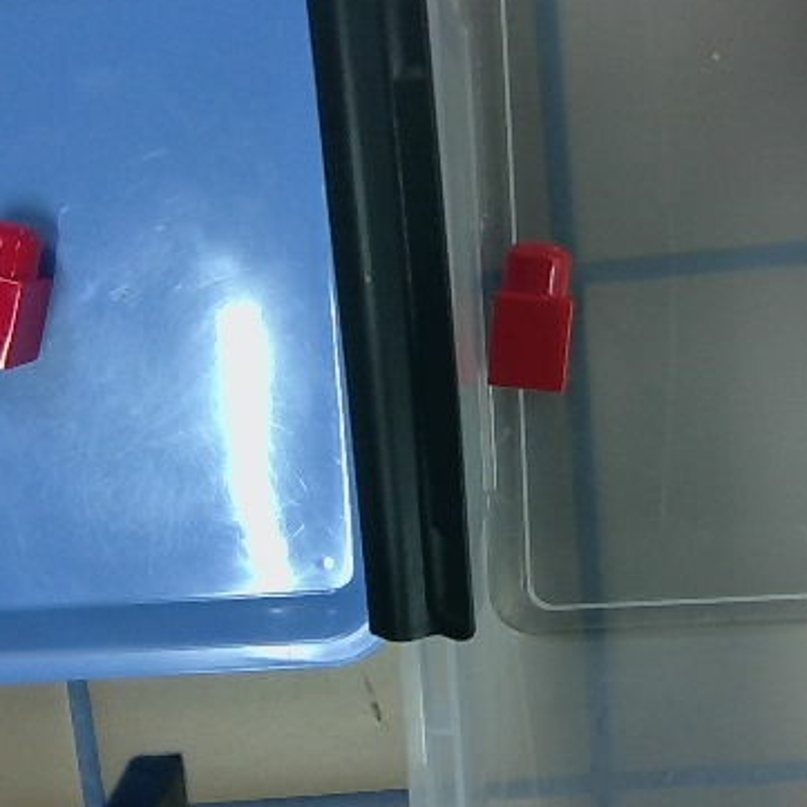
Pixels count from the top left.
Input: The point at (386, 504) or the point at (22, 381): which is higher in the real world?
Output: the point at (386, 504)
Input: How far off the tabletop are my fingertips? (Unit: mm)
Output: 294 mm
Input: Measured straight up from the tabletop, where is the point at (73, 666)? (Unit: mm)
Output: 27 mm
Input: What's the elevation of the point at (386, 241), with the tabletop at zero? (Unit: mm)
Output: 180 mm
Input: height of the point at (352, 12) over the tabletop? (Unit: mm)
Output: 181 mm
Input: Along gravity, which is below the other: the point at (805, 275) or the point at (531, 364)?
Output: the point at (805, 275)
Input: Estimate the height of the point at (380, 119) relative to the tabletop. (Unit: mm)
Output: 180 mm
